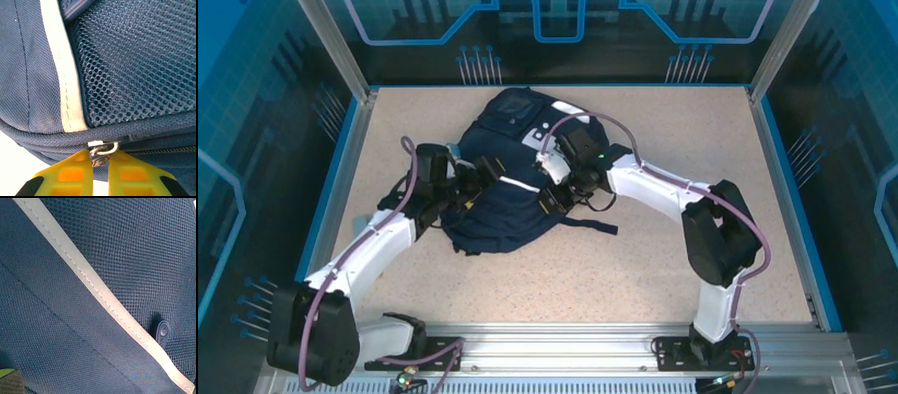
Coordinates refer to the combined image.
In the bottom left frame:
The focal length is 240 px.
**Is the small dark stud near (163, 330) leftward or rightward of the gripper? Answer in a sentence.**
To center on the small dark stud near (163, 330), the arm must translate right.

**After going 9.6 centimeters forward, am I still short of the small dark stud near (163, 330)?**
No.

